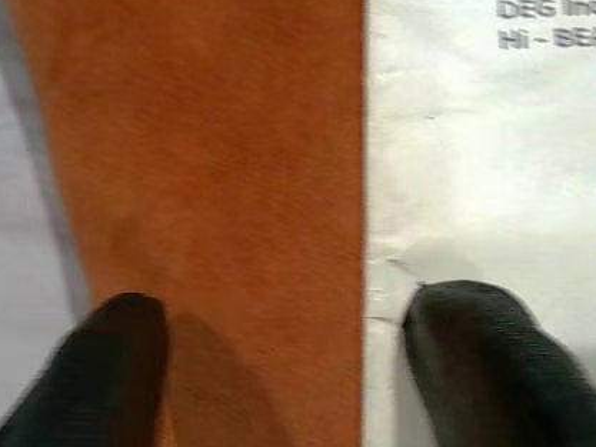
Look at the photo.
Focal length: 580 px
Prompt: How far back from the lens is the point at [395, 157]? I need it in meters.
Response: 0.116

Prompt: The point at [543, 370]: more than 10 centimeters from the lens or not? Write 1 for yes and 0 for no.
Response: 0

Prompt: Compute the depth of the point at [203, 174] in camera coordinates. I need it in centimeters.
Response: 11.6

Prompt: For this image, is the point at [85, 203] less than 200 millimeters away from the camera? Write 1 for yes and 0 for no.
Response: 1

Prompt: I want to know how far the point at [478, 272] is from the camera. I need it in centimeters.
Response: 11.3

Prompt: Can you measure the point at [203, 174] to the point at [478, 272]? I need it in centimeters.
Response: 5.7

